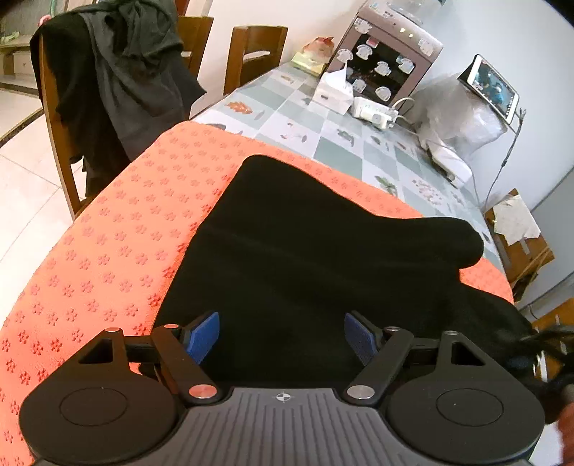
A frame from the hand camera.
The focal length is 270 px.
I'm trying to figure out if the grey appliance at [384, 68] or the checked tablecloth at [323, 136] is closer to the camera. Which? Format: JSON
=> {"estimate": "checked tablecloth"}
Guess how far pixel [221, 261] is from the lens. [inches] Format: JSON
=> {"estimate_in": 8.5}
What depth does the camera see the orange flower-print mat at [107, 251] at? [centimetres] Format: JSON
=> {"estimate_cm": 20.3}
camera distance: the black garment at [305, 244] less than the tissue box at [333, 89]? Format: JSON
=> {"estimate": true}
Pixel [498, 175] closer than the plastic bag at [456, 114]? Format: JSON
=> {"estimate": false}
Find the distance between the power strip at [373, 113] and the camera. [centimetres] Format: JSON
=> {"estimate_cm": 63.0}
